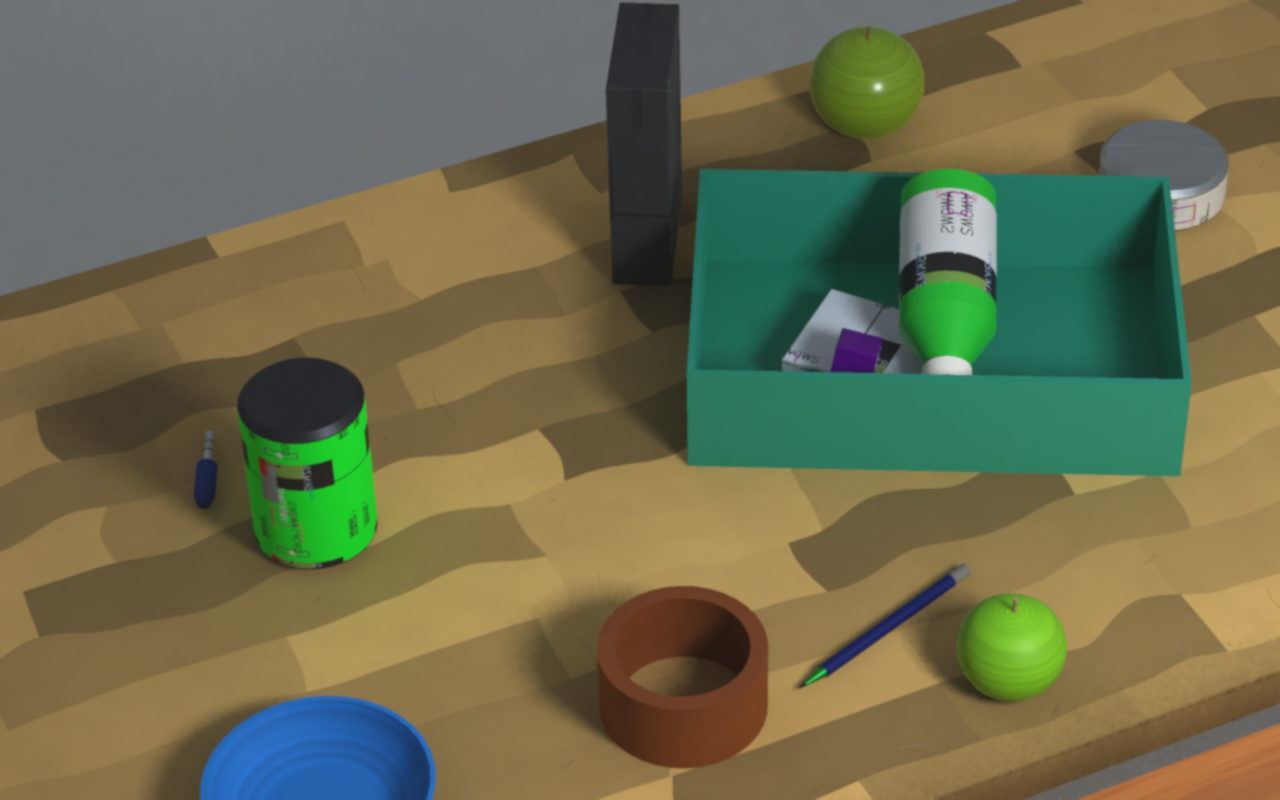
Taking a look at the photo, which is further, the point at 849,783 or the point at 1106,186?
the point at 1106,186

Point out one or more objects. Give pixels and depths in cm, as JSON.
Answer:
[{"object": "plug", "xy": [206, 474], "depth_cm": 198.6}]

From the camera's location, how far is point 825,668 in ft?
6.107

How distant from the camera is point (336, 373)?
190.5cm

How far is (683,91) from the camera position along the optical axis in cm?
334.8

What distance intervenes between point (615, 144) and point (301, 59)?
4.606 ft

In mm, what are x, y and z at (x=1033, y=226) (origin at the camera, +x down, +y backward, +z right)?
(-112, -2111, 255)

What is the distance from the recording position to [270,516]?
191.6 centimetres

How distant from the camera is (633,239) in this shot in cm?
210.5

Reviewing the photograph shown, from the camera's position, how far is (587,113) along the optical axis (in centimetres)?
332.3

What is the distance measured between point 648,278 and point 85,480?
0.389 m

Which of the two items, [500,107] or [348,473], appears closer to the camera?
[348,473]

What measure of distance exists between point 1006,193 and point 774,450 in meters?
0.248

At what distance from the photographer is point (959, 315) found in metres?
1.977

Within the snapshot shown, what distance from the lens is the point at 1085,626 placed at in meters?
1.893

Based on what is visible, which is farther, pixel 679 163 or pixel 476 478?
pixel 679 163

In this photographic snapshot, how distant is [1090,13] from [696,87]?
1.040m

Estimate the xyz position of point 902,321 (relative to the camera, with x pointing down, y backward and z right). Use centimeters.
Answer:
(-4.8, -199.6, 16.1)
